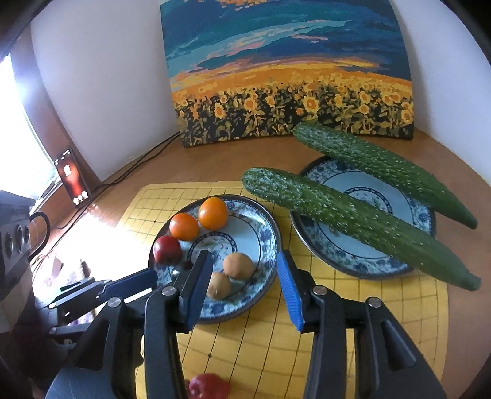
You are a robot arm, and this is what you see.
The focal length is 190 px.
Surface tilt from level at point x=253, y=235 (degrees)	6°
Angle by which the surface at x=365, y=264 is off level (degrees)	24°
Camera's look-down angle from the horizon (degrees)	44°
